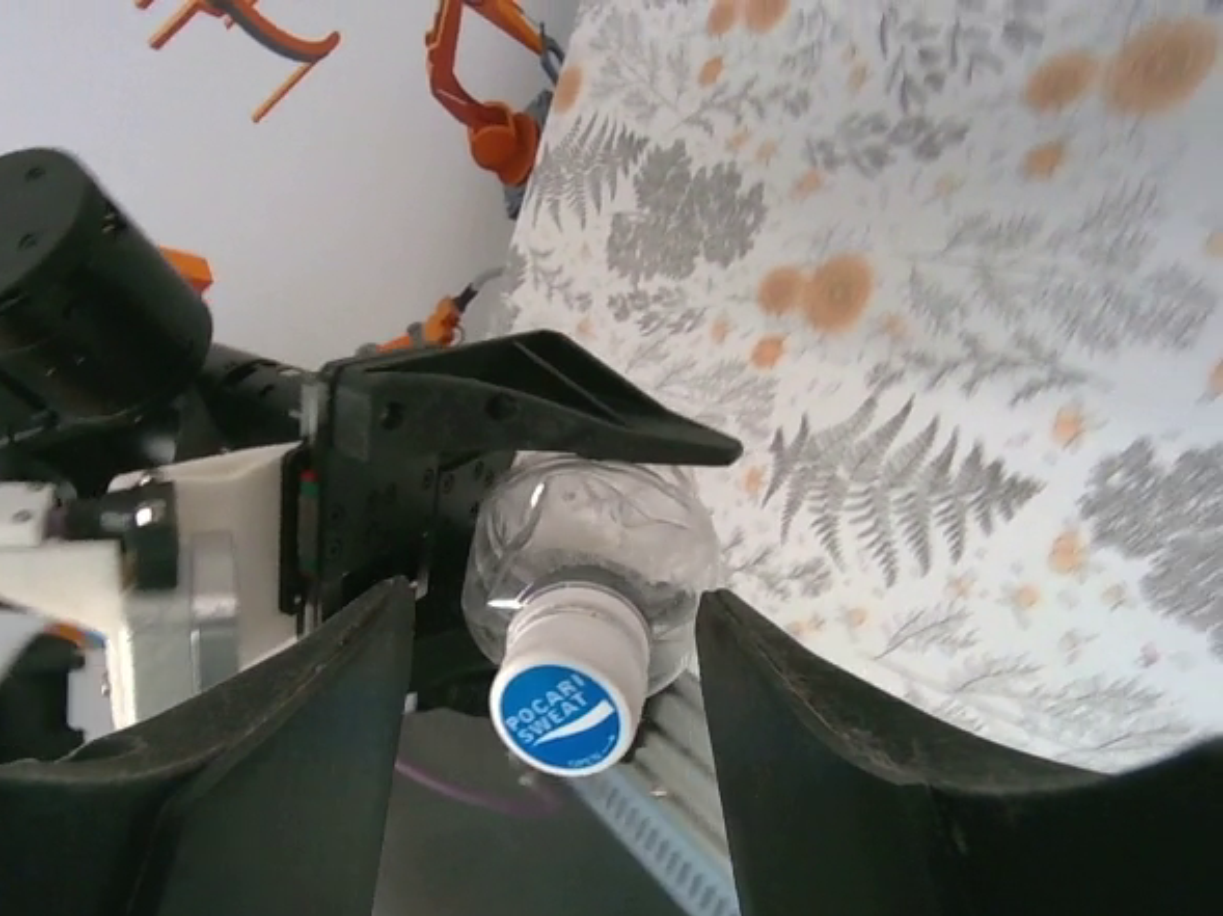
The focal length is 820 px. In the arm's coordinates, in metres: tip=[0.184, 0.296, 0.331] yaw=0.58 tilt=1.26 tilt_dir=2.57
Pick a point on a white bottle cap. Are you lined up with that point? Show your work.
White bottle cap: at (569, 684)
Where the gripper would land if lowered vertically: (1151, 630)
Offset right in the image ≈ -0.005 m
Offset up in the image ≈ -0.016 m
Image right, in the arm's axes = (cos(yaw), sin(yaw)) = (cos(0.58), sin(0.58)) = (0.836, 0.548)
Image up, in the arm's axes = (-sin(yaw), cos(yaw)) = (-0.548, 0.836)
Move = offset right * image right + offset up * image up = -0.005 * (0.836, 0.548) + (-0.016) * (-0.548, 0.836) = (0.005, -0.016) m
Target = tip + move = (0.184, 0.296) + (0.005, -0.016) = (0.189, 0.280) m
Distance to move = sqrt(0.005^2 + (-0.016)^2) = 0.017 m
Lined up (within 0.02 m)? 0.017 < 0.02, so yes
